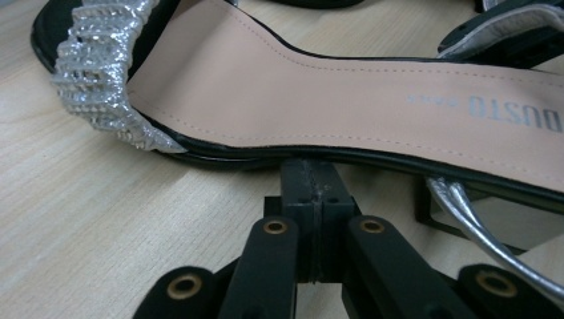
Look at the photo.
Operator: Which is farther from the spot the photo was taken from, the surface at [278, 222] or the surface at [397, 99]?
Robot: The surface at [397, 99].
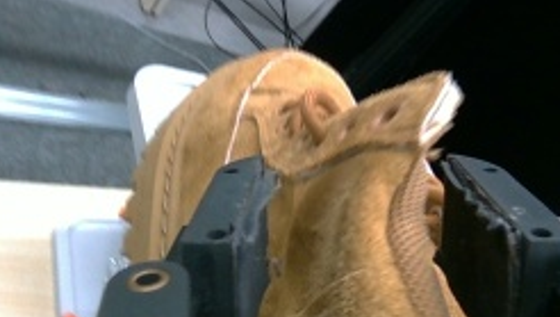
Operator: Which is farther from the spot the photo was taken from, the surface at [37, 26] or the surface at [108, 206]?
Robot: The surface at [37, 26].
